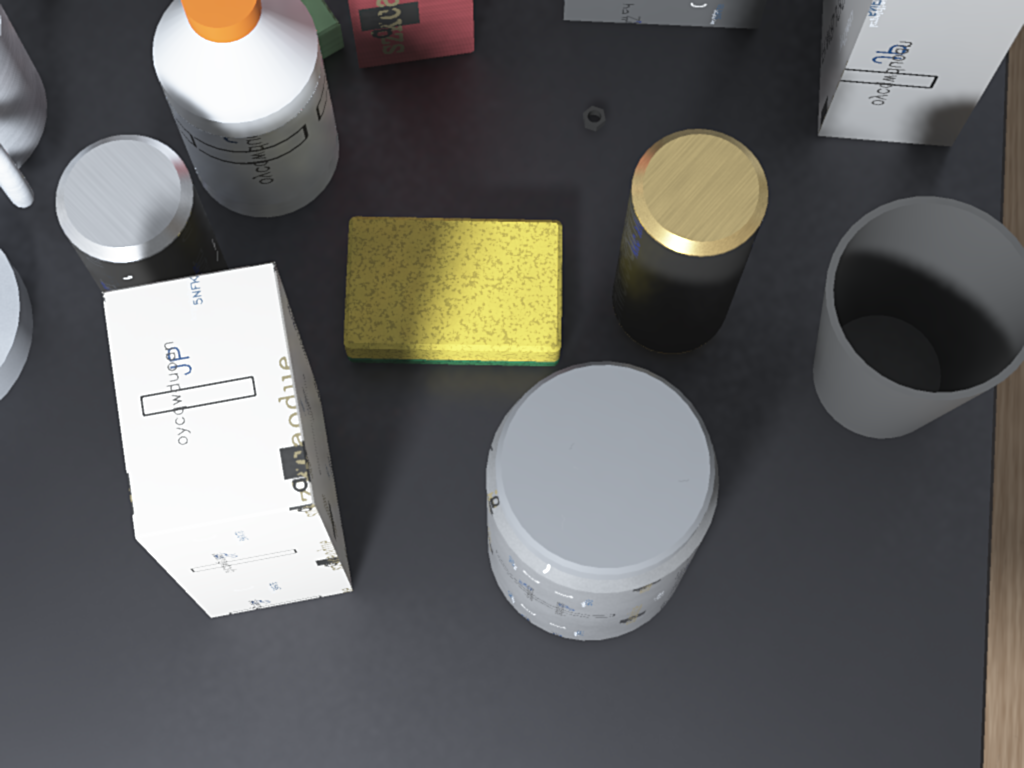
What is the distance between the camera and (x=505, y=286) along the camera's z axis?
801 mm

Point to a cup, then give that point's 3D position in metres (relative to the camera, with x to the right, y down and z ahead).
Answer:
[918, 315], at (0.182, -0.031, 0.809)

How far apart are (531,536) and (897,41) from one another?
0.27 meters

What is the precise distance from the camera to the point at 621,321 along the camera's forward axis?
811mm

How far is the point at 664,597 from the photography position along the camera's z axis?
2.418 ft

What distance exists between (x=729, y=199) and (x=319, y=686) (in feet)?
0.90

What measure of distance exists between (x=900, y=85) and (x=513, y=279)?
0.625ft

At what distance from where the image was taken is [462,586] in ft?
2.58

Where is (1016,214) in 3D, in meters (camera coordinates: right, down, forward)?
(0.427, -0.143, 1.523)

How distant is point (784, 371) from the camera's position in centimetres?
81.6

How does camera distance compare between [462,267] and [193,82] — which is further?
[462,267]

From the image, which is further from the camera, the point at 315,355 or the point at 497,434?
the point at 315,355

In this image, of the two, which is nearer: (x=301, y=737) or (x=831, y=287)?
(x=831, y=287)

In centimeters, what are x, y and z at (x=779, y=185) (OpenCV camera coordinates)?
(12.5, -9.3, 84.2)

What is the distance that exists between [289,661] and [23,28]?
13.07 inches

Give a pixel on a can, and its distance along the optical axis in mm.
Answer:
(135,214), 692 mm

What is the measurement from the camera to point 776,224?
83.6cm

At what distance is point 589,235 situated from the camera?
0.83 metres

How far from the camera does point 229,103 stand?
731 millimetres
